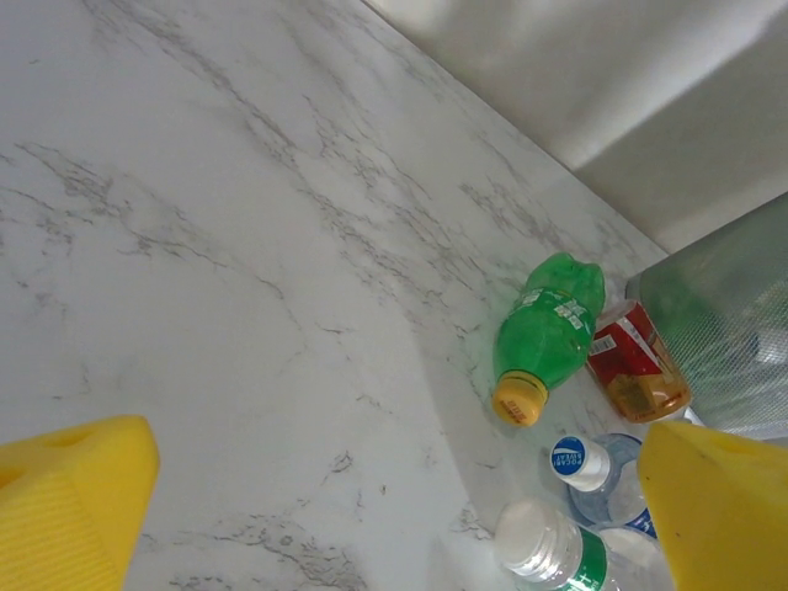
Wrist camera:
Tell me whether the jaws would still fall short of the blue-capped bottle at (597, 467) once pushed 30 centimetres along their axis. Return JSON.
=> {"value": false}
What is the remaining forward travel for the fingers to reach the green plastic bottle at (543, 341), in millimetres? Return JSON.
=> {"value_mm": 191}
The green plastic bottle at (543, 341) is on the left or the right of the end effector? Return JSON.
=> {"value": "right"}
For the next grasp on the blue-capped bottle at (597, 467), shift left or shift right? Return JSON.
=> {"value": "right"}
